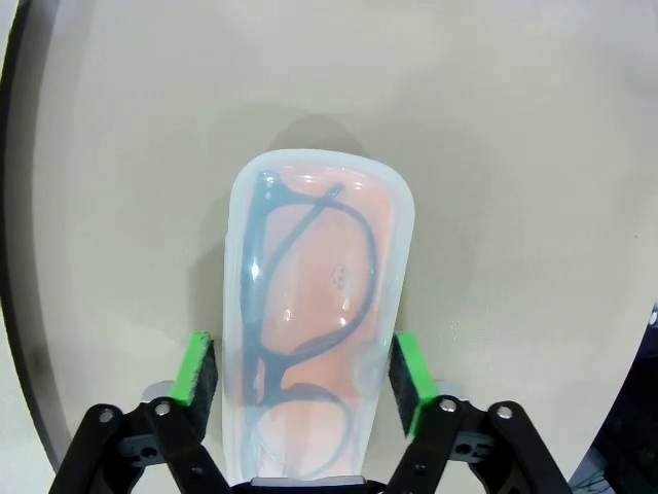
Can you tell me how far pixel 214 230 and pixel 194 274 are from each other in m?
0.021

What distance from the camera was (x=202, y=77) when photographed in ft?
0.419

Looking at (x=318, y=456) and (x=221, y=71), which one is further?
(x=318, y=456)

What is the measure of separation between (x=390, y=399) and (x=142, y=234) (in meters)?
0.133

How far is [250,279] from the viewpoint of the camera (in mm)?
137

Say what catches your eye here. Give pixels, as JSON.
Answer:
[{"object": "pale pink glasses case", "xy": [314, 340]}]

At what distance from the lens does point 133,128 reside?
131 mm

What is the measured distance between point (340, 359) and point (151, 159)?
0.361 ft

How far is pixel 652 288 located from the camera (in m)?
0.161

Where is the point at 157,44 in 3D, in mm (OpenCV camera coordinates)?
(-69, -84, 123)

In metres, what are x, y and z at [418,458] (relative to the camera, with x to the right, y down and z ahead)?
(0.022, 0.050, 0.080)

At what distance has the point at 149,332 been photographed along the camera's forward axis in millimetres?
152

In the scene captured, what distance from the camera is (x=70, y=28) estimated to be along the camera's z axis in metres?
0.116

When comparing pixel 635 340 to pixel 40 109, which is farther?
pixel 635 340

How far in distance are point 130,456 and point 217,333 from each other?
0.072 metres

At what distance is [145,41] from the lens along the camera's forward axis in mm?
122

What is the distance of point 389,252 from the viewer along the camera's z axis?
13.8cm
